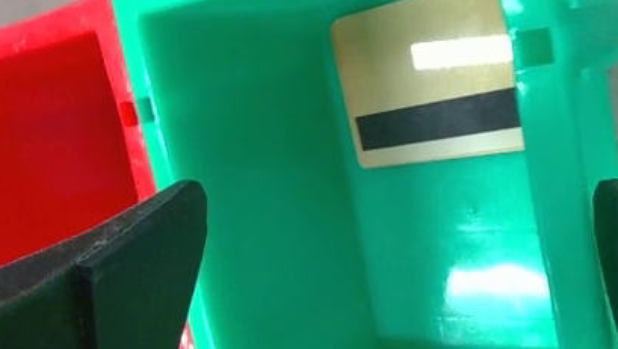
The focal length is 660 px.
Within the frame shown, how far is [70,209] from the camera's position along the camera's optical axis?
29.6cm

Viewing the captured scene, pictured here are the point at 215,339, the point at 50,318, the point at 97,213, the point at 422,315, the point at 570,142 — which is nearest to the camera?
the point at 50,318

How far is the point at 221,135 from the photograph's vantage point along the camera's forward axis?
0.200 meters

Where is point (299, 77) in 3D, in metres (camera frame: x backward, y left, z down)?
(-0.224, 0.002, -0.033)

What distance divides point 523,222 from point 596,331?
0.279ft

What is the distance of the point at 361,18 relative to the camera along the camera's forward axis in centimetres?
22.2

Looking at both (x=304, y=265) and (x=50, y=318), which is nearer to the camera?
(x=50, y=318)

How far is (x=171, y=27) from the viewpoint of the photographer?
184mm

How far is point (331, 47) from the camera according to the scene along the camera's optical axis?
9.08 inches

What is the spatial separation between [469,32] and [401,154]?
5.0cm

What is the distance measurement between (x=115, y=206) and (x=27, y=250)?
0.038 m

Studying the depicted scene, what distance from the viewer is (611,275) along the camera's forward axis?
0.432 feet

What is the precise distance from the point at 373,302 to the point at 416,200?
4.7 cm

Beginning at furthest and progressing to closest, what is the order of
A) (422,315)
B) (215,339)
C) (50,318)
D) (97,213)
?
1. (97,213)
2. (422,315)
3. (215,339)
4. (50,318)

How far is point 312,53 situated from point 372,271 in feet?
0.279

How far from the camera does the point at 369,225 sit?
0.247m

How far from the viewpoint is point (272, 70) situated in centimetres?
21.4

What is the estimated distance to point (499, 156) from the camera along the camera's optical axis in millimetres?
207

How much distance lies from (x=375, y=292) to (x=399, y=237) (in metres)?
0.026

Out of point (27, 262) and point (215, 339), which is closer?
point (27, 262)

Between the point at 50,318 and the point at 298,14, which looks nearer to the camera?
the point at 50,318

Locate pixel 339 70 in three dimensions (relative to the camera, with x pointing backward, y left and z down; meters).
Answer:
(-0.227, -0.011, -0.036)

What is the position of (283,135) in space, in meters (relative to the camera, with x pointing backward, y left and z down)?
(-0.220, 0.008, -0.013)
